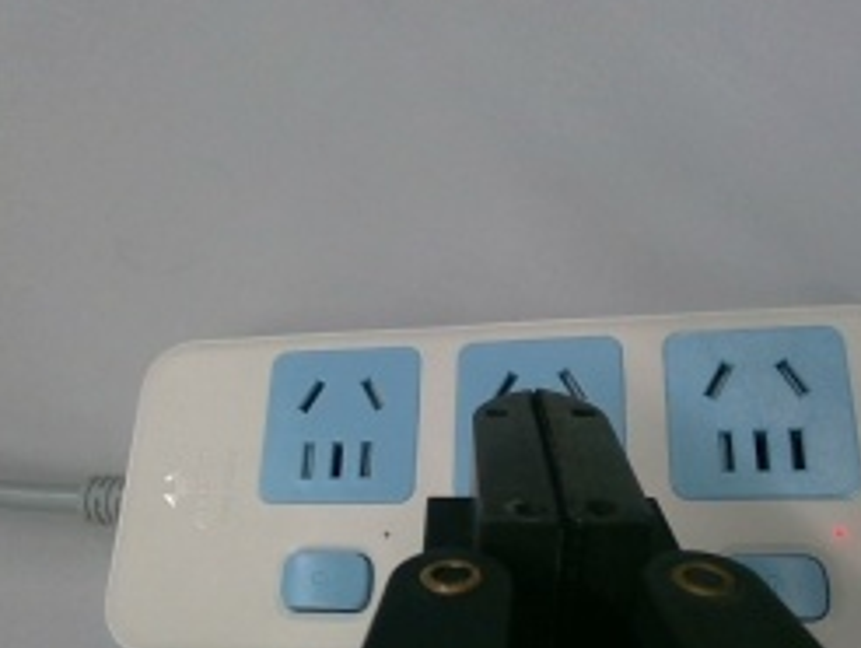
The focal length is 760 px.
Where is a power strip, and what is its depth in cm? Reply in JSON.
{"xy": [302, 432], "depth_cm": 16.3}
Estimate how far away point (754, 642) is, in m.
0.062
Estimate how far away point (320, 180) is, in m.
0.220
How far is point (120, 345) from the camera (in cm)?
21.6
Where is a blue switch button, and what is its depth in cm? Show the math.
Pixel: (327, 576)
Edge pixels: (281, 581), (369, 581)
Size in the image = 369 − 281 = 88 px
True size ≈ 1.8 cm
Distance from the camera = focal length × true size ÷ size in the image = 760 × 1.8 ÷ 88 = 15.5 cm
